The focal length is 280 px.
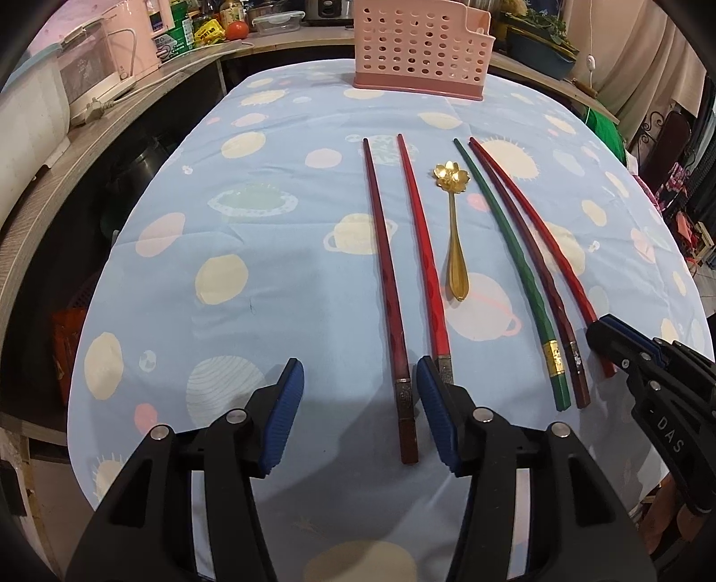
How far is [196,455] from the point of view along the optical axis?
0.201 ft

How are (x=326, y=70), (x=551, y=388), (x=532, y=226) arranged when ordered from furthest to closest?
(x=326, y=70) > (x=532, y=226) > (x=551, y=388)

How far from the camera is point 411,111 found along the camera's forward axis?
25.3 centimetres

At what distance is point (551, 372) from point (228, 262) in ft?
0.650

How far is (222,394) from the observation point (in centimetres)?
11.7

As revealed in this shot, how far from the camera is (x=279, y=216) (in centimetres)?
17.2

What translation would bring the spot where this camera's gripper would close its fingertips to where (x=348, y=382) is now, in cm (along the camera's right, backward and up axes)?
(-0.5, 0.8, -0.8)

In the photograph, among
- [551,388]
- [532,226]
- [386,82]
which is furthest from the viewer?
[386,82]

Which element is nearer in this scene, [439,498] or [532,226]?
[439,498]

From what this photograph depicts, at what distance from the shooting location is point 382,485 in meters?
0.098

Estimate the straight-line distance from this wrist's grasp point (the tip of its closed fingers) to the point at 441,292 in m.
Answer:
0.058

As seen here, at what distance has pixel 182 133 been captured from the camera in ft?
1.496

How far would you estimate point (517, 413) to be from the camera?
111 mm

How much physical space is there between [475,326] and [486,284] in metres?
0.028

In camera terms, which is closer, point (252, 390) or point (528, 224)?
point (252, 390)

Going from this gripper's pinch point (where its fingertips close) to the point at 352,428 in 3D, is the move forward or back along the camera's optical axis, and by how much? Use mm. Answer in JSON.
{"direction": "back", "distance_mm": 19}

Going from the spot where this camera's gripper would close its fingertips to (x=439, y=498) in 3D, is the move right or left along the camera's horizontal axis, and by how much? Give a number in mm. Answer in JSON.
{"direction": "right", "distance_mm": 36}

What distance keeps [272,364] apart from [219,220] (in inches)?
4.43

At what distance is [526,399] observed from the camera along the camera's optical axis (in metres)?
0.114

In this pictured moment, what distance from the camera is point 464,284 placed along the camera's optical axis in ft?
0.471

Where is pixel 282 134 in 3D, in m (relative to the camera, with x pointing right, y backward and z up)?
(-0.073, -0.228, 0.150)

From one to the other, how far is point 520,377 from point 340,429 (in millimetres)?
94

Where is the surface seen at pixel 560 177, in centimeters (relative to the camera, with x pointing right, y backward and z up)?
(20.5, -20.7, 11.5)

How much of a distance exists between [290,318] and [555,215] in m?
0.216

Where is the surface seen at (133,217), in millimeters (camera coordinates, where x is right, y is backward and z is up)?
(-206, -182, 67)

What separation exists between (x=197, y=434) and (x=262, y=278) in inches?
3.76

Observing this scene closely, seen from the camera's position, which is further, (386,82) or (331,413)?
(386,82)
